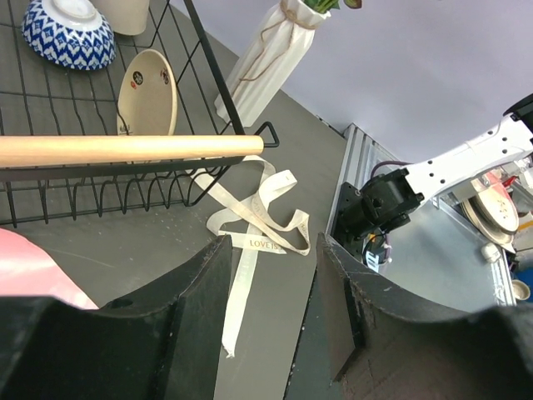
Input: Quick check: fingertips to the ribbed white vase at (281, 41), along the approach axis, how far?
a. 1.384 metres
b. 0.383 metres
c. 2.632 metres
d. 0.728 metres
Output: b.
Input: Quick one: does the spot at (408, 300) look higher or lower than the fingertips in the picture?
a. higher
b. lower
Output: b.
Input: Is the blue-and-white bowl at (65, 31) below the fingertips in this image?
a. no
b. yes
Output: a.
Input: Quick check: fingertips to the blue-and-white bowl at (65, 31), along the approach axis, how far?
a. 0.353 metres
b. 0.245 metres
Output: a.
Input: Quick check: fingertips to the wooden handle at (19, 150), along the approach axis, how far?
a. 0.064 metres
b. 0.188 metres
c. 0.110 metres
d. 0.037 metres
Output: a.
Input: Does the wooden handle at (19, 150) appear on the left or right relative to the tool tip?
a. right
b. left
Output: b.
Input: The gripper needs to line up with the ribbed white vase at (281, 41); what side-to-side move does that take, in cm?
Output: Right by 1.1 centimetres.
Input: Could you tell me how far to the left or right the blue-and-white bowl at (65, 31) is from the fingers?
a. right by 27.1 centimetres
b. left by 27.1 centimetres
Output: b.
